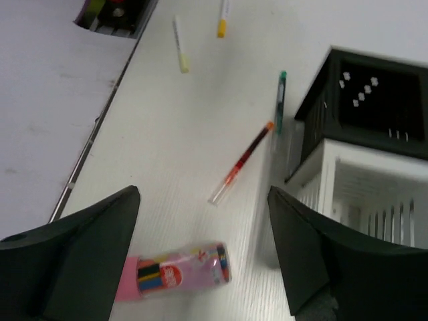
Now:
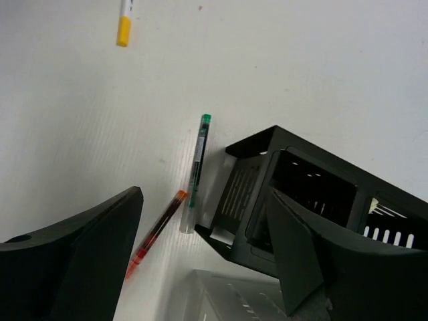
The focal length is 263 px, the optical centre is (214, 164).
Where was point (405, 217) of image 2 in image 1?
out of view
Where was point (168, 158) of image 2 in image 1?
[256, 101]
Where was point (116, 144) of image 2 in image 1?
[218, 92]
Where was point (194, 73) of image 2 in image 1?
[272, 48]
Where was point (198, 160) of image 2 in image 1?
[281, 101]
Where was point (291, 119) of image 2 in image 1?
hidden
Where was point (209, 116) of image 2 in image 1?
[285, 73]
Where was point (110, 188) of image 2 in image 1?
[213, 119]
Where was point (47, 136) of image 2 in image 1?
[172, 87]
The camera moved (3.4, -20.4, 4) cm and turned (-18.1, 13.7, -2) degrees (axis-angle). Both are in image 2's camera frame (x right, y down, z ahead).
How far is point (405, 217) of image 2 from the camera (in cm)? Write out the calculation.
In image 1: out of view, so can't triangulate
Depth ≈ 23.8 cm
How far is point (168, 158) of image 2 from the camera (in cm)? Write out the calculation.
In image 1: (256, 101)
Lens distortion: small
Corrected for the turn = (256, 101) rotated by (18.1, -13.7, 2) degrees = (198, 4)
Parallax in y = 4 - 158 = -154 px
Pixels from centre = 4 - 164 = -160 px
Depth = (focal length · move down - pixels from centre · move ahead) / parallax = (263 · (-20.4) - (-160) · 4) / (-154) = (-5365.2 - (-640)) / (-154) = -4725.2 / (-154) = 30.7 cm
